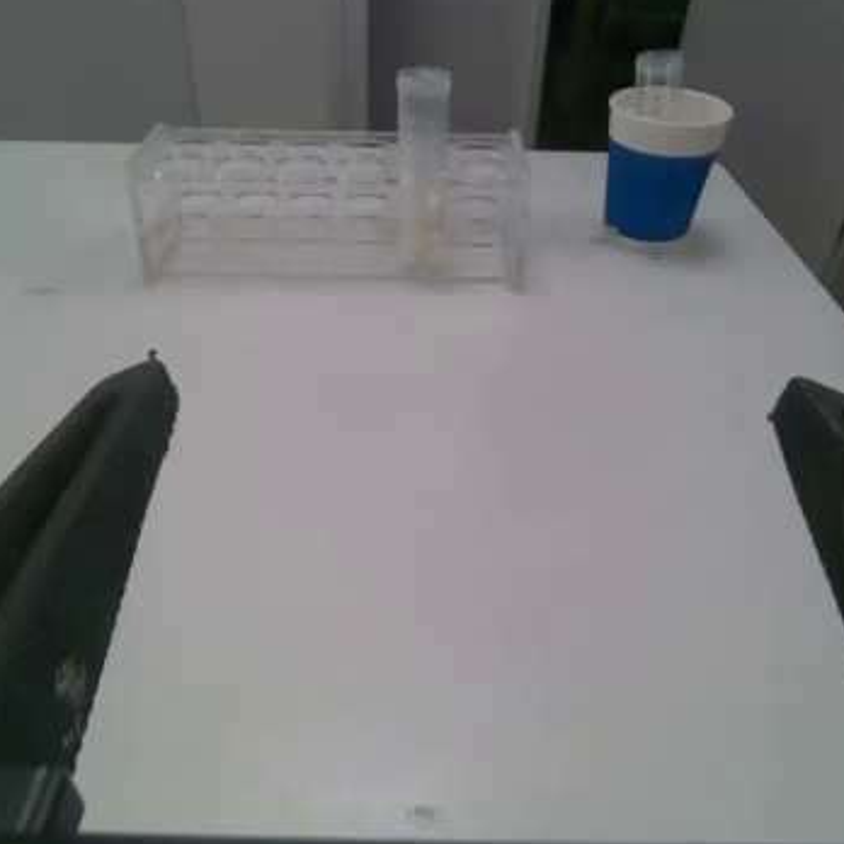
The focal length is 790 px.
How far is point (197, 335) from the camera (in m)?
0.449
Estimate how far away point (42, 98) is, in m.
1.364
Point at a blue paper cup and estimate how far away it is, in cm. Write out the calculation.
Location: (665, 141)
Opposite edges: (664, 242), (671, 89)
Size in the image = sqrt((671 - 664)**2 + (242 - 89)**2) = 153 px
Physical size ~ 10.0 cm
Distance = focal length * physical size / size in the image = 790 * 10.0 / 153 = 51.6 cm
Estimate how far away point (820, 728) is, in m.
0.268
